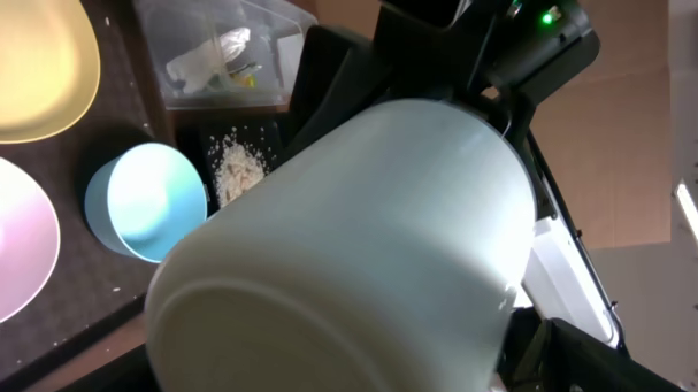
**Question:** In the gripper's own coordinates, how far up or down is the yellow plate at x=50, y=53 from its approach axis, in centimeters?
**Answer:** In gripper coordinates, the vertical correction needed to align with the yellow plate at x=50, y=53 is 5.1 centimeters up.

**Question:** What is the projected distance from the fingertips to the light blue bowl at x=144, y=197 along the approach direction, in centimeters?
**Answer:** Roughly 29.2 centimeters.

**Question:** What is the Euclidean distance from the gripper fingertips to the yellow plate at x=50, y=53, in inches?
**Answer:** About 15.7 inches.

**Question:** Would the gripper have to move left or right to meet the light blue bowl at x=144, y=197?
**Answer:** Confirmed: left.

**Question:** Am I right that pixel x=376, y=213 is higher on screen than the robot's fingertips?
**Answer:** Yes.

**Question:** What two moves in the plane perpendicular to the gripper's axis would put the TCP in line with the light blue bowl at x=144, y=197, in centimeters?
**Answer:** Go 24.4 centimeters to the left and 9.3 centimeters down.

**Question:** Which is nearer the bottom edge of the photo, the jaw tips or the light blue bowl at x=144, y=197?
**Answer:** The jaw tips are closer to the bottom edge than the light blue bowl at x=144, y=197.

